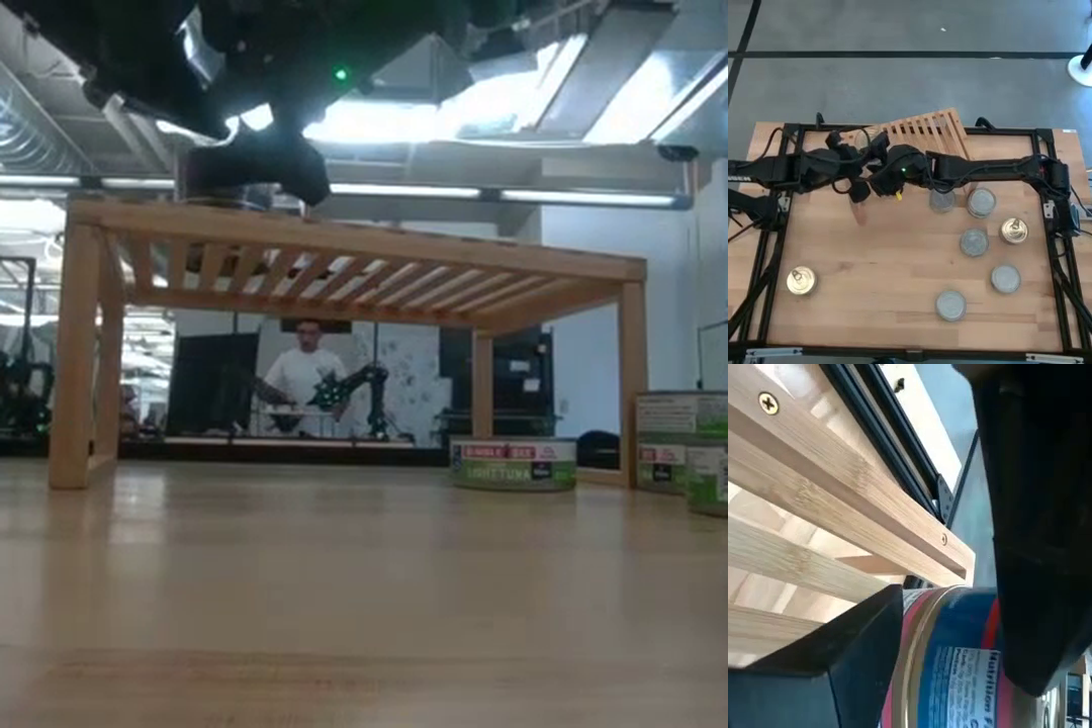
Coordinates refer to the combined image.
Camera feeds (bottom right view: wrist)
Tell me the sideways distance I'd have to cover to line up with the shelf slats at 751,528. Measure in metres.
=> 0.08 left
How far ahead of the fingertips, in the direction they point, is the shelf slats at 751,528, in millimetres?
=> 14
